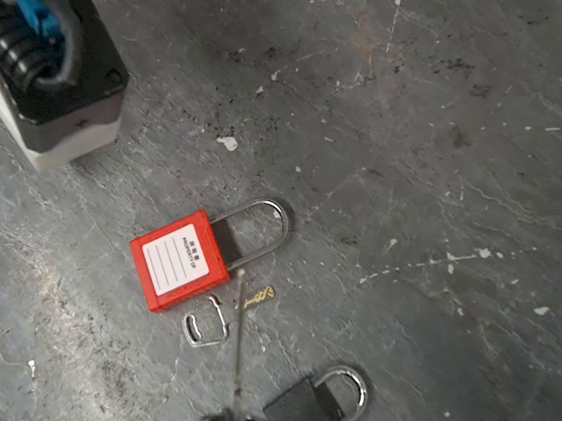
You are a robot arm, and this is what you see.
- To help a person at the camera spot the black padlock at x=305, y=413, should I tell them it's right or left of the red padlock at x=184, y=268?
- right
- To bring the red padlock at x=184, y=268 into the middle of the view after focusing on the black padlock at x=305, y=413, should I tell the operator to pan right or left?
- left
- To crop the red padlock at x=184, y=268 out of the photo while keeping the black padlock at x=305, y=413, which edge should you trim from: bottom or top?
- top
